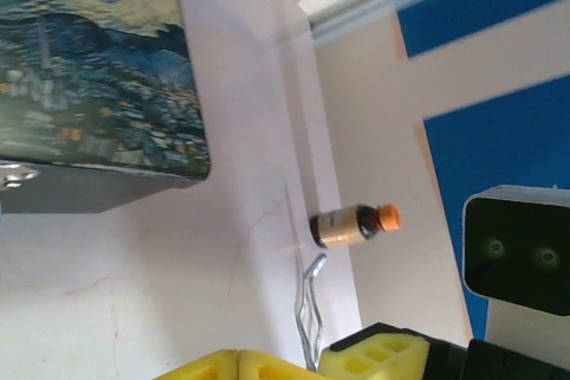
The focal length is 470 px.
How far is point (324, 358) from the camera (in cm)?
16.9
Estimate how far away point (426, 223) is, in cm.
70.0
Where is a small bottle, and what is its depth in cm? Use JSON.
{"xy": [352, 225], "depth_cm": 54.2}
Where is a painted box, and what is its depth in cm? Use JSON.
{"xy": [15, 39], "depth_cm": 17.5}
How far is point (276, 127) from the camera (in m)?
0.565
